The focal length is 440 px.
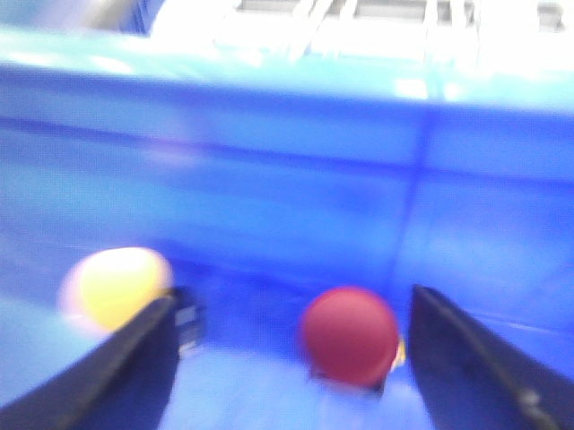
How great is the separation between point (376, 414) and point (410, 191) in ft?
0.42

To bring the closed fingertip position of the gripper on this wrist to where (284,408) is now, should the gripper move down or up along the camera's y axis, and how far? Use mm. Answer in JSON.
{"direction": "down", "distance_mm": 71}

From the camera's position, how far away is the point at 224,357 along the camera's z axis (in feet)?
0.78

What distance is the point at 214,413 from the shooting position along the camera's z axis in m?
0.23

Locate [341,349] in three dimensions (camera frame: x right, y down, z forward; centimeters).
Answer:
(1.9, 5.4, 16.4)

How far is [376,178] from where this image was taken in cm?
14.5

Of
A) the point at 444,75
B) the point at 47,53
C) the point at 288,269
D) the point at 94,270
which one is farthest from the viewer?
the point at 288,269

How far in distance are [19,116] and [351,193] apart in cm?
12.3

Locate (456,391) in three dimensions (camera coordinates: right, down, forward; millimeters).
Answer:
(31, 35, 82)

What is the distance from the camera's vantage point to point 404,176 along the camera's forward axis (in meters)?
0.14

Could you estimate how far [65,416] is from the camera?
66mm

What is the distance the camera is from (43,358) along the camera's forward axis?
0.818 feet

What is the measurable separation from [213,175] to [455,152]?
86mm

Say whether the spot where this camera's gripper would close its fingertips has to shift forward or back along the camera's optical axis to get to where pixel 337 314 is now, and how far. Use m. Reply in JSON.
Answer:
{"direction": "forward", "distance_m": 0.052}

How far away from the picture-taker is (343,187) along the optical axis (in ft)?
0.51

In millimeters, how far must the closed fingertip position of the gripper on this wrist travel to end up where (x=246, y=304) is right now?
137

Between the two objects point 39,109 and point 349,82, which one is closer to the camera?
point 349,82

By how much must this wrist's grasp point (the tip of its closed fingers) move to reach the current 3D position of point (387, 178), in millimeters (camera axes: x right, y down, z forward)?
(31, -41, 27)

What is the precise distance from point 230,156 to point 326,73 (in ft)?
0.16

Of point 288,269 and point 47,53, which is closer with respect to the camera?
point 47,53

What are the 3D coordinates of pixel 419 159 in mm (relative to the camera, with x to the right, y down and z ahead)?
(39, -14, 132)

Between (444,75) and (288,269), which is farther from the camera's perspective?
(288,269)

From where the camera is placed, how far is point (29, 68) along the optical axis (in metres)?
0.14

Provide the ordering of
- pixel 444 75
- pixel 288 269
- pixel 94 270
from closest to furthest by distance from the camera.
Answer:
pixel 444 75
pixel 94 270
pixel 288 269

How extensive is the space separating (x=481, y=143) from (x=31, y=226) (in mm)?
255

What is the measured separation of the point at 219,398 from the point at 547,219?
176mm

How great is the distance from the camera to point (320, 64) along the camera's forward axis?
12.1 centimetres
